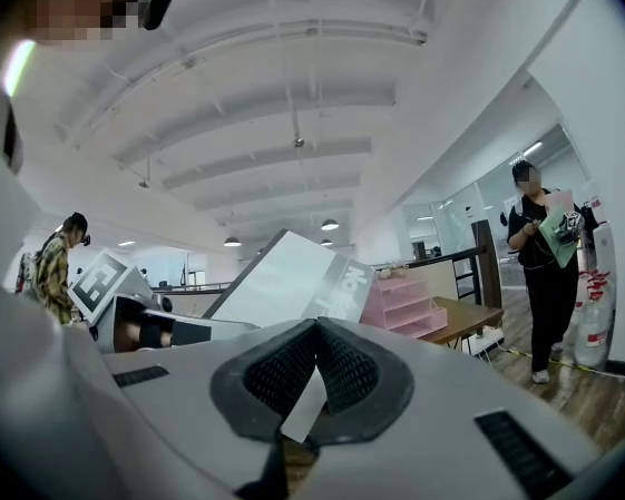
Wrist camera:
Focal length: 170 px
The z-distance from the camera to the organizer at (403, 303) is 25.0in.
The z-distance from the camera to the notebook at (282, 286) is 7.2in.
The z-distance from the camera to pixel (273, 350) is 2.9in.
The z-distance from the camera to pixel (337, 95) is 79.4in.
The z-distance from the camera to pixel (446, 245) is 142.3in.
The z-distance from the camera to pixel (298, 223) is 248.8in.
